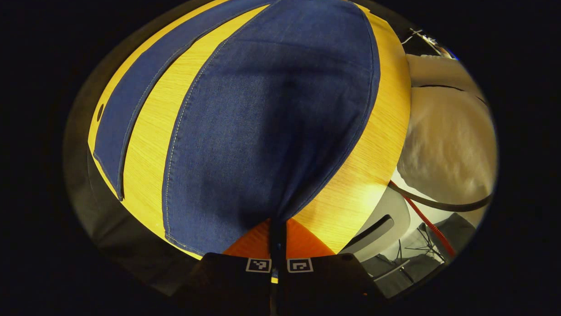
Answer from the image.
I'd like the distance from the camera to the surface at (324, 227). 0.123m.
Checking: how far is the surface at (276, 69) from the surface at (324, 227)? 0.170m.
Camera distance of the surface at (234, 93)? 0.108m.
